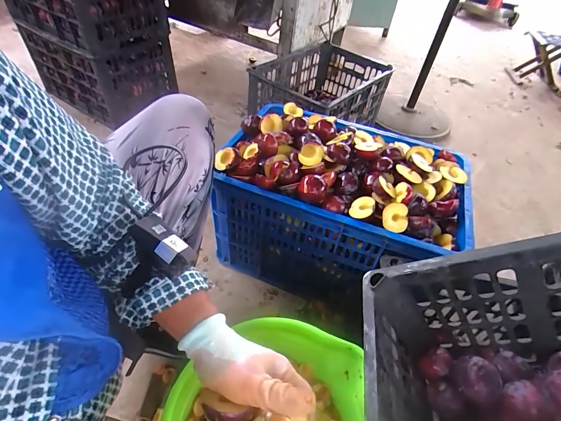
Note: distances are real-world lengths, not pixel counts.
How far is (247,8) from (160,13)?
1.005 ft

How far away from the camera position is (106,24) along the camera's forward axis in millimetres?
973

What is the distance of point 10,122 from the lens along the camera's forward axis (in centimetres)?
20.8

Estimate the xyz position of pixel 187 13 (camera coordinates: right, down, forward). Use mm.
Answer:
(-370, -783, 1263)

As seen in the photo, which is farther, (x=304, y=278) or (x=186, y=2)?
(x=186, y=2)

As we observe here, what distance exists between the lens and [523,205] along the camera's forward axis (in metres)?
1.066

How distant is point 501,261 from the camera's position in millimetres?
360

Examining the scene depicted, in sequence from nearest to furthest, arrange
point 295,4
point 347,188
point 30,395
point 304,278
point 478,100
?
point 30,395 < point 347,188 < point 304,278 < point 295,4 < point 478,100

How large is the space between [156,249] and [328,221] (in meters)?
0.359

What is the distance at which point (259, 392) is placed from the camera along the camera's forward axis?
295 mm

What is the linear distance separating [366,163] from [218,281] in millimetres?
472

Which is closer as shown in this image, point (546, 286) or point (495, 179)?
point (546, 286)

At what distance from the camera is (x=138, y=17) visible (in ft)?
3.457

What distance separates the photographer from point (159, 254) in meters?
0.313

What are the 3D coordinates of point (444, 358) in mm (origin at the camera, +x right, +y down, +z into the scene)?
(241, 216, 466)

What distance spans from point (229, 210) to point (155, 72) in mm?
829

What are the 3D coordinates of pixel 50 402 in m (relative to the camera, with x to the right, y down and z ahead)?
(-0.181, 0.151, 0.251)

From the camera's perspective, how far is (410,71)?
1.874 meters

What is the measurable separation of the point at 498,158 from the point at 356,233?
1.028m

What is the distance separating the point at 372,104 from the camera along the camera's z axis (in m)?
1.284

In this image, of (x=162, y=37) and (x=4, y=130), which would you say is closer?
(x=4, y=130)

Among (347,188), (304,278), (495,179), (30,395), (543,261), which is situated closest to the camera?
(30,395)

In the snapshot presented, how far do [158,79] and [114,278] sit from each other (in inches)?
44.32
